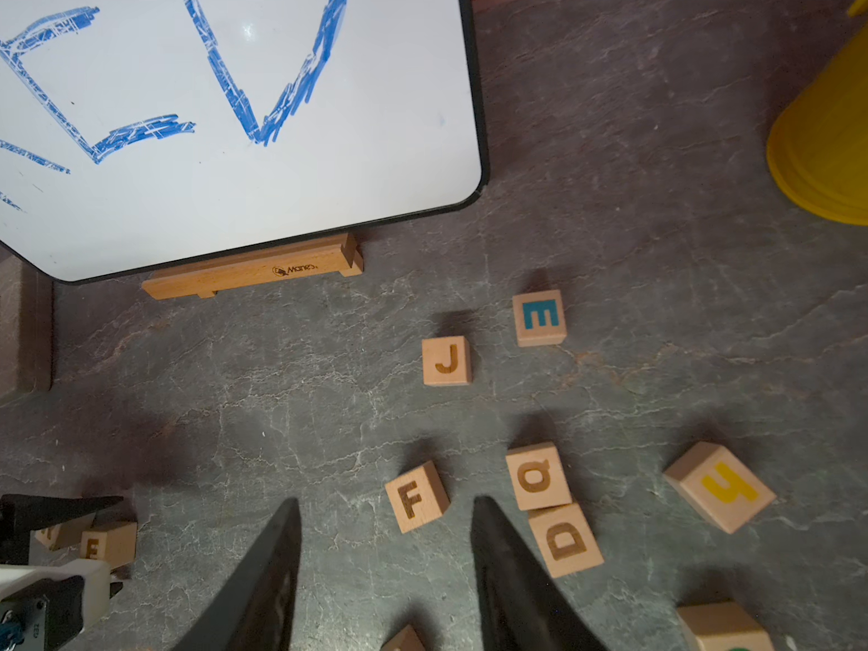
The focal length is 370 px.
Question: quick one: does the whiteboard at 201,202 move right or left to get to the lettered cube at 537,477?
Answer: right

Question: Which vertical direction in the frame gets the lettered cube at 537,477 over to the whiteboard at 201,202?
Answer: up

